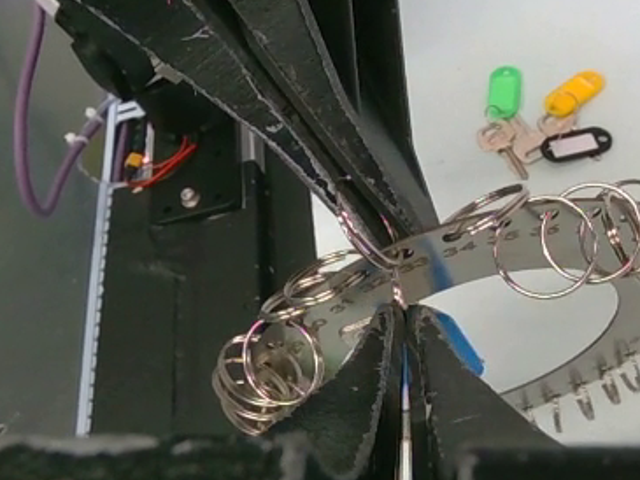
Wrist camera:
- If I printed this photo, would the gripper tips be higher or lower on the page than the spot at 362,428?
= higher
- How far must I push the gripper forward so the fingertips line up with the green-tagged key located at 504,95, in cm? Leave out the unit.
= 30.7
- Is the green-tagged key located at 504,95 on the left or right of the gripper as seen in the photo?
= right
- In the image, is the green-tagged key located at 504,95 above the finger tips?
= yes
